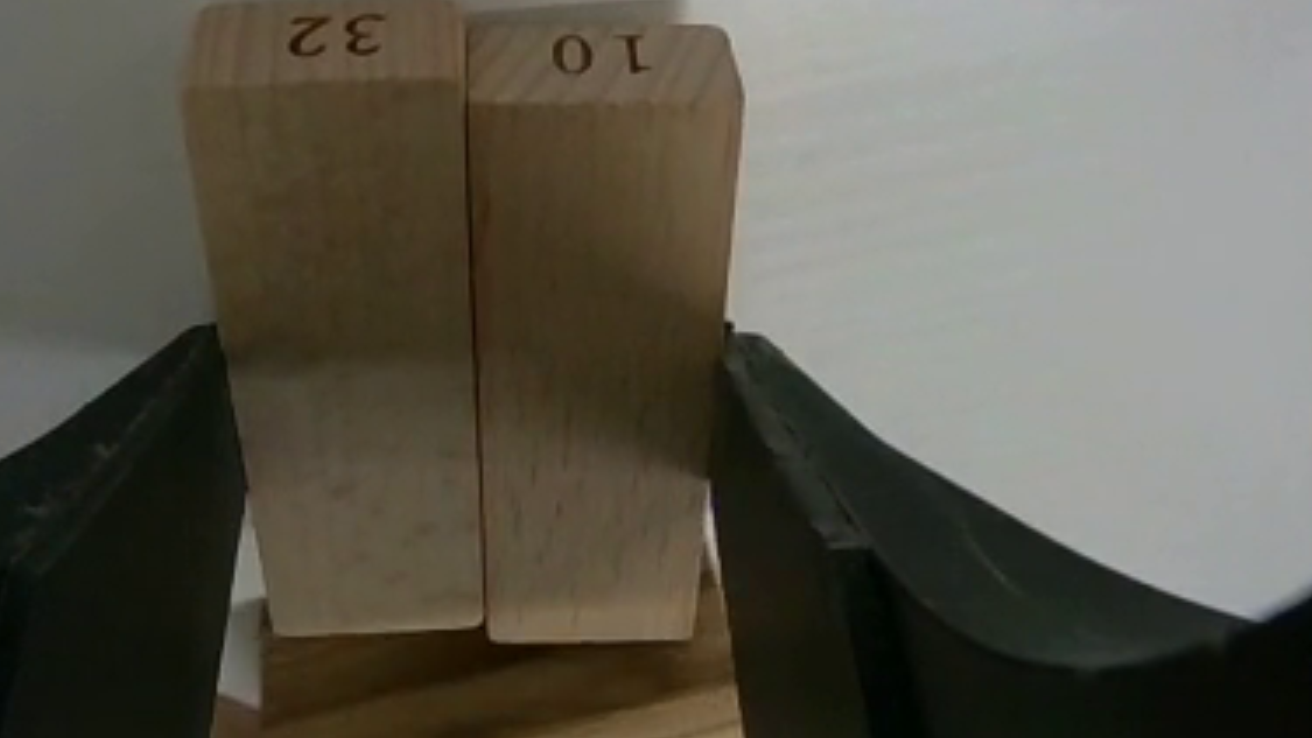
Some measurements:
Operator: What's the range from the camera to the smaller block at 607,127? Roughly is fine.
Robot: About 5 in.
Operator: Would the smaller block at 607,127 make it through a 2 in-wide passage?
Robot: yes
